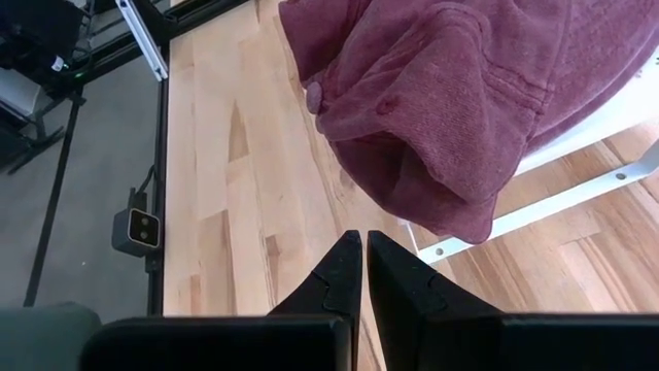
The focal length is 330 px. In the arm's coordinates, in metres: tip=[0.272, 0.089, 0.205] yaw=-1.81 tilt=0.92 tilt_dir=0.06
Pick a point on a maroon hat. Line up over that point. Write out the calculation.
Maroon hat: at (443, 93)
Where the gripper would land: (438, 321)
Offset right in the image: about 0.033 m
Offset up in the image: about 0.048 m
Image right, in the arm's axes = (cos(yaw), sin(yaw)) = (cos(-1.81), sin(-1.81)) = (-0.237, -0.972)
Image up, in the arm's axes = (-sin(yaw), cos(yaw)) = (0.972, -0.237)
Move = offset right * image right + offset up * image up = 0.033 * (-0.237, -0.972) + 0.048 * (0.972, -0.237) = (0.039, -0.043) m
Target = tip + move = (0.272, 0.089) + (0.039, -0.043) = (0.311, 0.046) m
Length of the move = sqrt(0.039^2 + (-0.043)^2) = 0.058 m
Lined up before the move (within 0.02 m)? 0.058 >= 0.02, so no
